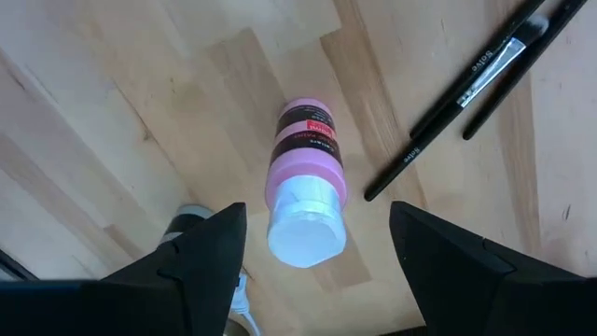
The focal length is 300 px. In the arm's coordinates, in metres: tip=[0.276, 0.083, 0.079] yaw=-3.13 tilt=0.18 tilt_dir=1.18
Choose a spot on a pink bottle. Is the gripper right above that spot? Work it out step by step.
Pink bottle: at (306, 187)
Spot straight below the gripper: (326, 216)
Error right in the picture: about -0.008 m
Error up in the picture: about 0.009 m
Picture right, in the arm's axes = (cos(yaw), sin(yaw)) = (cos(-3.13), sin(-3.13)) = (-1.000, -0.012)
Picture up, in the arm's axes = (-sin(yaw), cos(yaw)) = (0.012, -1.000)
Move = error right * picture right + error up * picture up = -0.008 * (-1.000, -0.012) + 0.009 * (0.012, -1.000) = (0.008, -0.009) m
Goal = tip + move = (0.276, 0.083) + (0.008, -0.009) = (0.284, 0.074) m
Length of the move = sqrt(0.008^2 + (-0.009)^2) = 0.012 m
Lined up (within 0.02 m)? 0.012 < 0.02, so yes
